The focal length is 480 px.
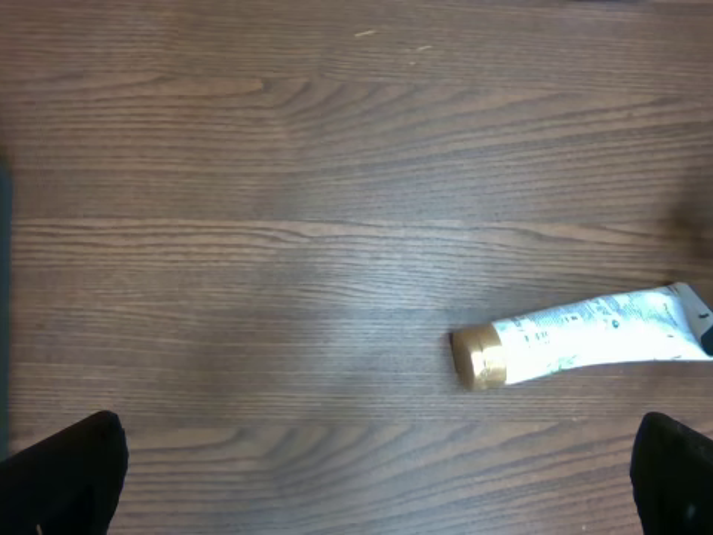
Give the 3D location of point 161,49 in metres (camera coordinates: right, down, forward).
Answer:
(-0.165, -0.184, 0.411)

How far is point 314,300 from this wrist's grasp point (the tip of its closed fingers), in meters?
0.296

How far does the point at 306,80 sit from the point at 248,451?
306mm

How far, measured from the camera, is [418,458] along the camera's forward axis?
376mm

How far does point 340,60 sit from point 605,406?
0.367m

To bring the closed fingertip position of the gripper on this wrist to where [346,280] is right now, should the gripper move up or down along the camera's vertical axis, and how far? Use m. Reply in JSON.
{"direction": "up", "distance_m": 0.024}

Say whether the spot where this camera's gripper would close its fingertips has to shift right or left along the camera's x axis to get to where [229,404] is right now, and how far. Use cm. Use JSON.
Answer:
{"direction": "left", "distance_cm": 10.0}

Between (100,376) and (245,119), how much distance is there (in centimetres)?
23.4

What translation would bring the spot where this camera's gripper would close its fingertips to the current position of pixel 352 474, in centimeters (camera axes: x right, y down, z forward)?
(-0.5, 12.7, 27.7)

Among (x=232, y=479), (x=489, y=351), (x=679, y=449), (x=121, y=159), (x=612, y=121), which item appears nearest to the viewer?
(x=679, y=449)

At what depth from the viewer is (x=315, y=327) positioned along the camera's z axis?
0.386 metres

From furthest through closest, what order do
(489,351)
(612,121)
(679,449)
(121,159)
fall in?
(612,121) > (121,159) > (489,351) > (679,449)

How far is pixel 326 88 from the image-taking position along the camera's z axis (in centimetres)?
41.3

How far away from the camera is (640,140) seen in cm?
42.1

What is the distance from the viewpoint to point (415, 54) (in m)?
0.422

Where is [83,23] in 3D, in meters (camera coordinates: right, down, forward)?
(-0.230, -0.207, 0.411)

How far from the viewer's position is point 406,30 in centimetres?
42.4

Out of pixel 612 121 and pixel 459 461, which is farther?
pixel 612 121

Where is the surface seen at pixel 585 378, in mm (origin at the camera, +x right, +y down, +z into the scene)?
(189, 91, 391)

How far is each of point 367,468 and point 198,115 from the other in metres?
0.318

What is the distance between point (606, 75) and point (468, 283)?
233 millimetres

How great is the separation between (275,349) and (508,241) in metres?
0.211

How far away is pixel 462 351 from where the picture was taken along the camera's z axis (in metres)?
0.358

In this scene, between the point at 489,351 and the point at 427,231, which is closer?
the point at 489,351

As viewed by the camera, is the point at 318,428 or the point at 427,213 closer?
the point at 318,428

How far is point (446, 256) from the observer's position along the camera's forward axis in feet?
1.307

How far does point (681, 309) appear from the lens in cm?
37.6
